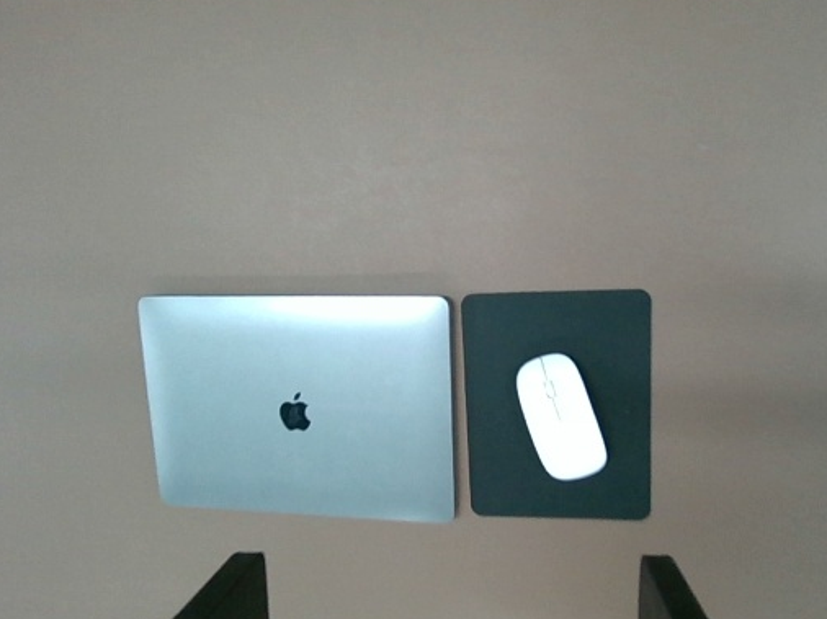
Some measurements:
> Find the left/right offset of the white mouse seen at (554, 399) relative to the tips of the gripper. I need it in meters.
Best guess: 0.06m to the right.
> Could you estimate how far the white mouse seen at (554, 399) is from the camera? I need it in meters.
Around 0.54m.
